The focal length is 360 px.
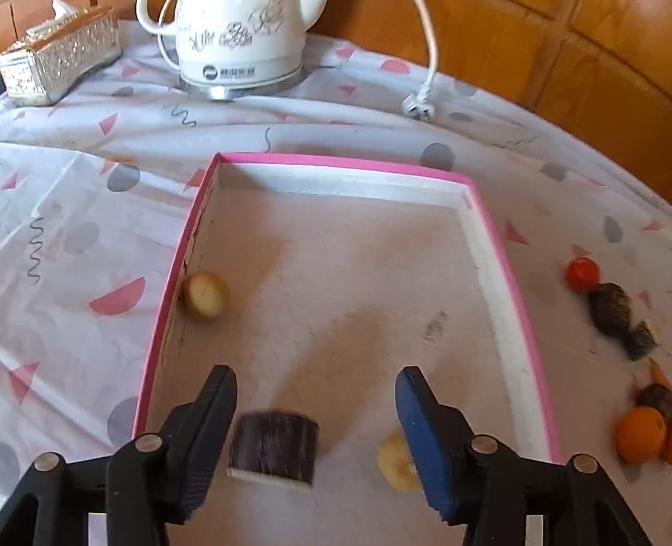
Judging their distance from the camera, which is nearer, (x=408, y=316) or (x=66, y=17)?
(x=408, y=316)

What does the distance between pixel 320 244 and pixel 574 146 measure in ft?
1.264

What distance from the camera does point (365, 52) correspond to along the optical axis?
1.298ft

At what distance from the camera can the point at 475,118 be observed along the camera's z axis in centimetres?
38.5

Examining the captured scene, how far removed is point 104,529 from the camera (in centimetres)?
11.0

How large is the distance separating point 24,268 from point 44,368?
8.9 centimetres

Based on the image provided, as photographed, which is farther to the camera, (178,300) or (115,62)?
(115,62)

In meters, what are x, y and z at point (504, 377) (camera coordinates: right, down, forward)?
(0.098, 0.059, 0.187)

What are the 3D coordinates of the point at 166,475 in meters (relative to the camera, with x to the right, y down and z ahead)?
(-0.036, 0.044, 0.064)

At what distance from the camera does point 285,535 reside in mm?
126

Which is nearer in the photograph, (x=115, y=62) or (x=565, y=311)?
(x=565, y=311)

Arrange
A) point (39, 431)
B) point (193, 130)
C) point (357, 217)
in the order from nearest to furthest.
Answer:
point (39, 431)
point (357, 217)
point (193, 130)

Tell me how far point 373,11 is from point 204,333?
425 mm

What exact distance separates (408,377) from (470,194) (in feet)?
0.592

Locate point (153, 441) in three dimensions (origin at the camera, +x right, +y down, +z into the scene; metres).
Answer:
(-0.042, 0.039, 0.070)

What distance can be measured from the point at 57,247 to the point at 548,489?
0.292 metres

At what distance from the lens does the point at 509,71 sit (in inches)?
14.56

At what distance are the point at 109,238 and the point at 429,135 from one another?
26.6 cm

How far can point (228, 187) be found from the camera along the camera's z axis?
9.57 inches

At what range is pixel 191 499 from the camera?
0.063m

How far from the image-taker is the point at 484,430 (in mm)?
167

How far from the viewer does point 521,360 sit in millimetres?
175

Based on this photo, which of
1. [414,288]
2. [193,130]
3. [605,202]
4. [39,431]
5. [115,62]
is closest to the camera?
[39,431]
